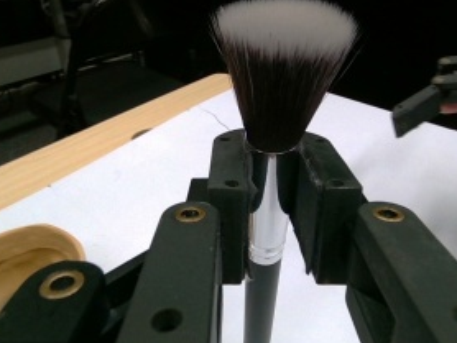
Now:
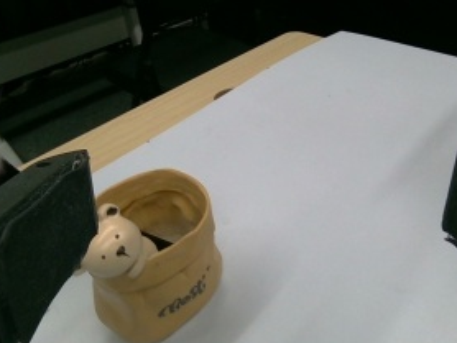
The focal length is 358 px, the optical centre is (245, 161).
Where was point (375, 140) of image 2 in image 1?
hidden
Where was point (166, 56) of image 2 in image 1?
[96, 91]
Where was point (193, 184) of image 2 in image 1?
[69, 242]
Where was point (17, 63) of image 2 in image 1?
out of view
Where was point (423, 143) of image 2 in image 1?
hidden
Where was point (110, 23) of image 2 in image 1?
[41, 54]
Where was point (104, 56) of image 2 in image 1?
[34, 86]
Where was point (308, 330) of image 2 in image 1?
out of view
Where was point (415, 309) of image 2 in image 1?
out of view
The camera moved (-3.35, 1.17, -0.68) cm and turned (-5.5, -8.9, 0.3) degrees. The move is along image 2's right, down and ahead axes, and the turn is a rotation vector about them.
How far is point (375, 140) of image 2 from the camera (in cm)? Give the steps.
Match in image 1: hidden, so can't triangulate
Estimated depth ~ 36.7 cm
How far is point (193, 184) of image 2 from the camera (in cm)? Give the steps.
Match in image 1: (69, 242)
Lens distortion: small
With the camera's turn undone = (69, 242) rotated by (5.5, 8.9, -0.3) degrees = (136, 203)
Disparity in x = 136 - 193 = -57 px
Pixels from centre = 136 - 245 = -109 px
Depth = (focal length * move right - pixels from centre * move ahead) / disparity = (358 * (-3.35) - (-109) * (-0.68)) / (-57) = (-1199.3 - 74.12) / (-57) = -1273.42 / (-57) = 22.3 cm
